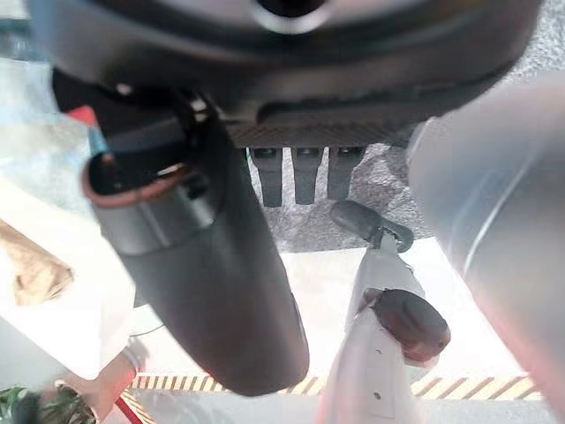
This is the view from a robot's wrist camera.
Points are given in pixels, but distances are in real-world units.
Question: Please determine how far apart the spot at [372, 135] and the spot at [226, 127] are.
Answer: 1.6 in

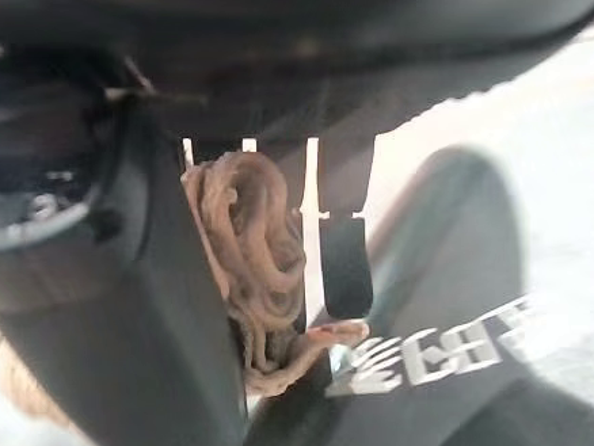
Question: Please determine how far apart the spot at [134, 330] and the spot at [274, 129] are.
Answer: 1.6 in

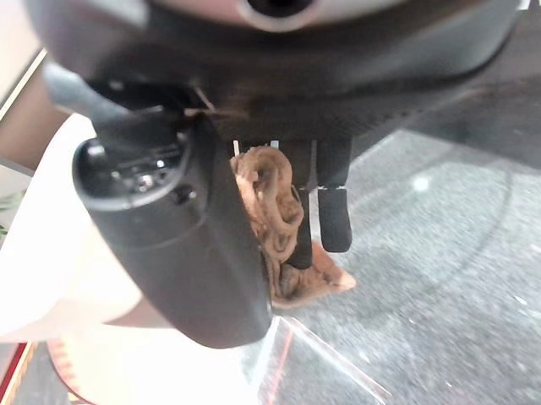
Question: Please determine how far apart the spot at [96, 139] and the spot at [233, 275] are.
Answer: 2.1 in

